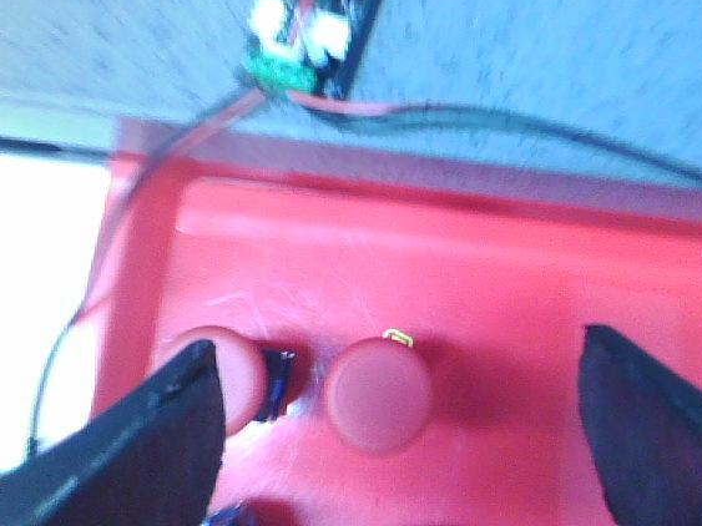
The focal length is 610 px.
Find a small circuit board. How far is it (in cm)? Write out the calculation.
Position in the image: (308, 51)
Edge pixels: (253, 5), (365, 42)
Apparent size = √((365 − 253)² + (42 − 5)²) = 118 px
Actual size ≈ 3.8 cm
Distance from the camera = focal length × actual size ÷ apparent size = 610 × 3.8 ÷ 118 = 19.6 cm
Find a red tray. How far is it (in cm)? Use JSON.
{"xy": [306, 263], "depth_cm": 28.6}
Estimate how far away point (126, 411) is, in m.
0.09
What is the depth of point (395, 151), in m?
0.20
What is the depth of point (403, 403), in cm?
20.4
